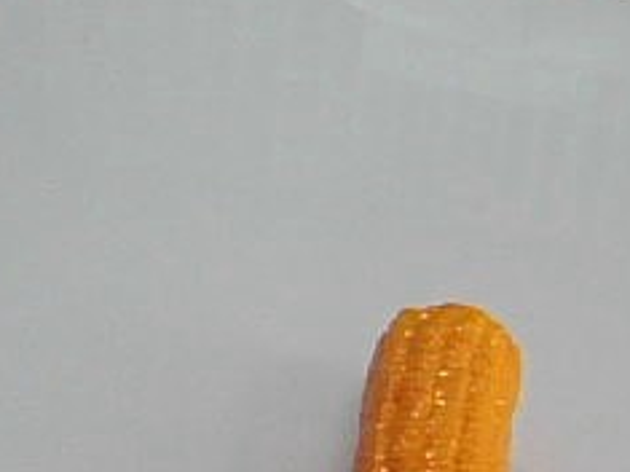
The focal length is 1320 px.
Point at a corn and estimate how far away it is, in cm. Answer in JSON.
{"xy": [441, 392], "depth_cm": 37.2}
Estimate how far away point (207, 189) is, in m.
0.55
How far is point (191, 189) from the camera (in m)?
0.54
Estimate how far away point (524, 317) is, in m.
0.49
